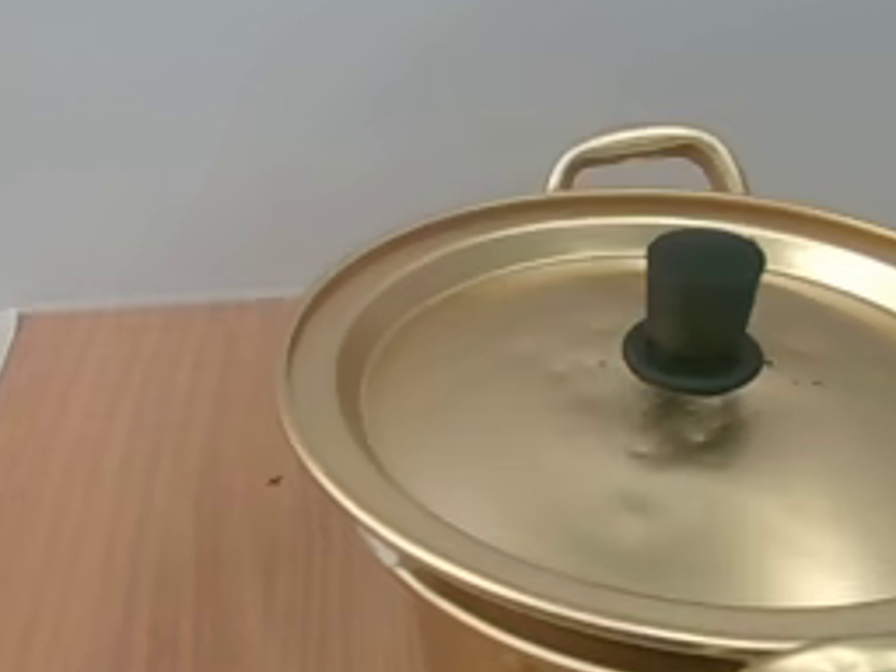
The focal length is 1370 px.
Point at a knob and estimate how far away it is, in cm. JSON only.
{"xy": [694, 348], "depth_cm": 26.4}
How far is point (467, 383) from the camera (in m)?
0.284
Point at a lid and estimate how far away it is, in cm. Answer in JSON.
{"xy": [701, 442], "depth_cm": 25.5}
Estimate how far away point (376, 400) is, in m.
0.283
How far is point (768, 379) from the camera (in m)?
0.269
